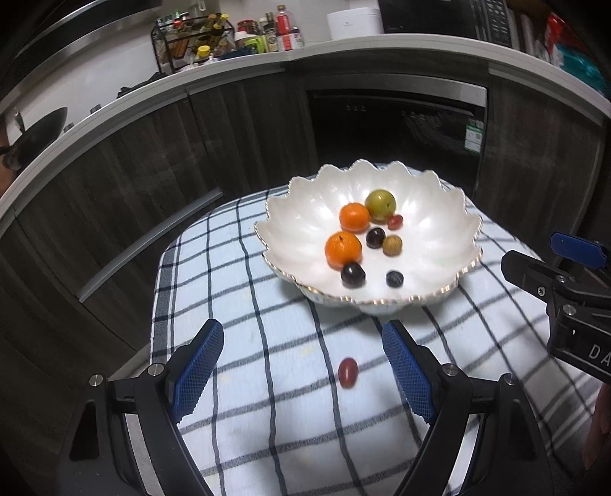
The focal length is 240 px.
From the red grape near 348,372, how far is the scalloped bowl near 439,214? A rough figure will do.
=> roughly 0.25 m
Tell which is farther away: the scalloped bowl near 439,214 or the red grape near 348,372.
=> the scalloped bowl
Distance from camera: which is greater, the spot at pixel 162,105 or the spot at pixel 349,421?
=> the spot at pixel 162,105
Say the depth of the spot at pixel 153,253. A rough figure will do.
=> roughly 0.60 m
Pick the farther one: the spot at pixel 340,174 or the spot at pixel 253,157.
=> the spot at pixel 253,157
